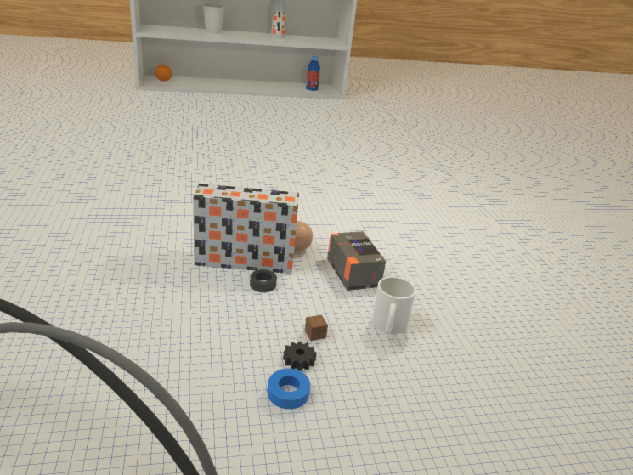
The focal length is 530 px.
Determine whether the box at (245,228) is positioned at a distance of less than 70 cm from the camera. Return a boolean.
=> False
Straight-line distance, the gear at (299,355) to the box at (245,228)? (in centimeters)
=> 29.6 cm
depth check: pixel (205,244) vs the gear at (299,355), which is farther
=> Pixel (205,244)
Camera distance of the cube at (316,327)? (in centimeters)
=> 90.1 cm
depth of the mug at (393,305)
(in centimeters)
=> 90.9 cm
